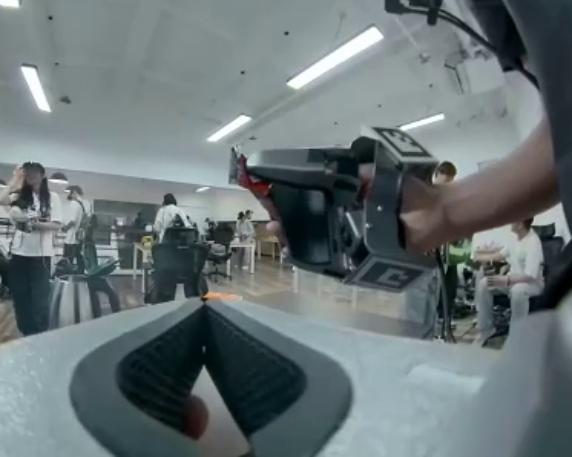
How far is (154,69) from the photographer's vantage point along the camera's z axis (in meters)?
2.798

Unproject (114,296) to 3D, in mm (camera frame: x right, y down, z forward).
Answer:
(-473, 221, 544)

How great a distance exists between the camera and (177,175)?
15.421 feet

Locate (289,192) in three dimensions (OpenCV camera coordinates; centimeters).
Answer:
(0.4, -3.7, 24.1)

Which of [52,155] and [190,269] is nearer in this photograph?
[190,269]

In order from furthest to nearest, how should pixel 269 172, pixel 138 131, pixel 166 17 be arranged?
pixel 138 131 > pixel 166 17 > pixel 269 172

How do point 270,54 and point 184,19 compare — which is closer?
point 184,19

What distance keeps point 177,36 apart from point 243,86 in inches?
62.05

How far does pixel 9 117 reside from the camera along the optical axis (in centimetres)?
201.7

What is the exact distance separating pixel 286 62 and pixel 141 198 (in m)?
4.233

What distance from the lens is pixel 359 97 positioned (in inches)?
165.65

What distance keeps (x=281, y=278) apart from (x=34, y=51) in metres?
6.479

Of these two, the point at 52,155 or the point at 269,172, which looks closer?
the point at 269,172

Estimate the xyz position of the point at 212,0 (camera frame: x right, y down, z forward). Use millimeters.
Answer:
(-661, -2685, 1860)

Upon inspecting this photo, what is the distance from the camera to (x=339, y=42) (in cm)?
282.7

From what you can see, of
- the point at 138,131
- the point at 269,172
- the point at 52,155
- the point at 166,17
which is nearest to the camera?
the point at 269,172

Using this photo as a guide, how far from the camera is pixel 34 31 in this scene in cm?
111.4

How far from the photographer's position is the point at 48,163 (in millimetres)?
2772

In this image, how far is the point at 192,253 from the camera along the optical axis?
75.97 inches

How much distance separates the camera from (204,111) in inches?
167.93

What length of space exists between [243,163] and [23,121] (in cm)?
562.7

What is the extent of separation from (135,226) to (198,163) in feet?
7.006

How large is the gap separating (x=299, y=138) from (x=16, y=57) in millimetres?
6337
